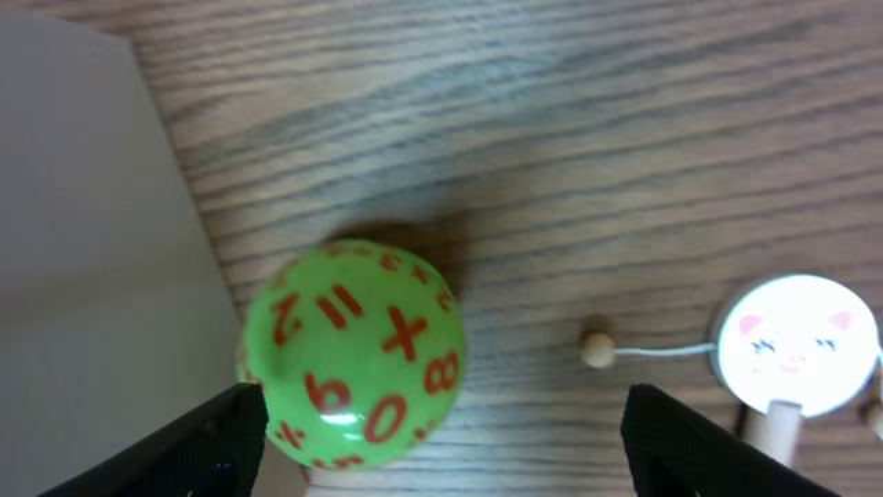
The green numbered ball seen at (353, 345): nearer than 6 cm to the end effector's fingertips? (yes/no) Answer: yes
